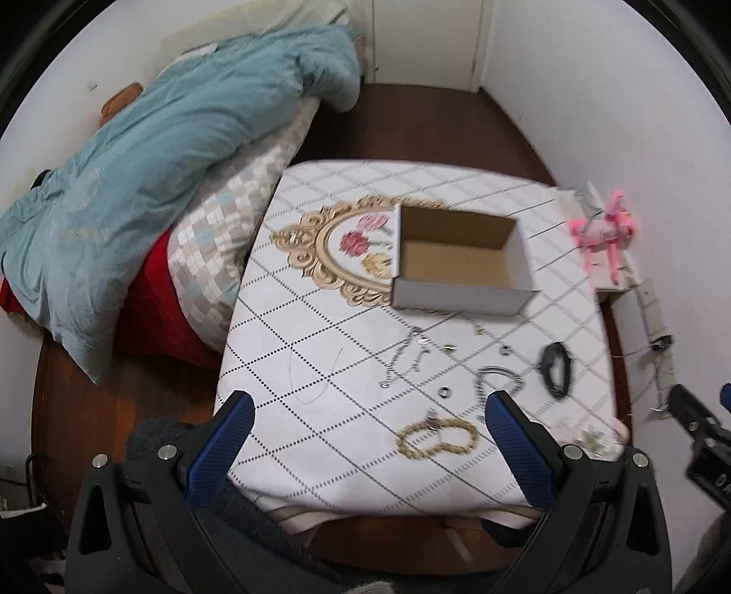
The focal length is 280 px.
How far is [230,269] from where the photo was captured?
16.18 inches

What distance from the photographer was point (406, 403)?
0.310m

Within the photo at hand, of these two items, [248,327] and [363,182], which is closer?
[248,327]

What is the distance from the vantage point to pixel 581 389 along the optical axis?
301mm

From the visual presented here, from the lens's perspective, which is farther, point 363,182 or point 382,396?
point 363,182

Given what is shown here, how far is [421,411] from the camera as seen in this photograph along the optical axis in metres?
0.305

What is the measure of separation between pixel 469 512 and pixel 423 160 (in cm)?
135.7

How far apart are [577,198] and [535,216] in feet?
2.086

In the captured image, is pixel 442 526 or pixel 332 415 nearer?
pixel 332 415

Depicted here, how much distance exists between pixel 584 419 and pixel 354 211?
18.79 inches

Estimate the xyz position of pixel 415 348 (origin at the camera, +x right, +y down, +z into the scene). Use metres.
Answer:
(0.057, 0.047, 0.338)

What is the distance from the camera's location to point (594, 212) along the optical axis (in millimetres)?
689

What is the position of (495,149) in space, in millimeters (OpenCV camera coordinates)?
(717, -910, 1272)

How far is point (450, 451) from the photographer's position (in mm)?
282

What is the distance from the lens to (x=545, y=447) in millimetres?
68

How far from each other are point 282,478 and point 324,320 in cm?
20.3

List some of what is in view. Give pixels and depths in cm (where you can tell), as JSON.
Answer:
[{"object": "silver chain bracelet", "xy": [497, 381]}, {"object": "teal quilt", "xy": [160, 151], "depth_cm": 30.3}, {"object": "white diamond-pattern cloth", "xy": [319, 329], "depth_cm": 35.1}, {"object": "wooden bead bracelet", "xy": [436, 438]}, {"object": "black band", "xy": [554, 370]}, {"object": "open empty cardboard box", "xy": [462, 265], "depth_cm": 38.7}]

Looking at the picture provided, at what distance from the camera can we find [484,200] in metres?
0.453
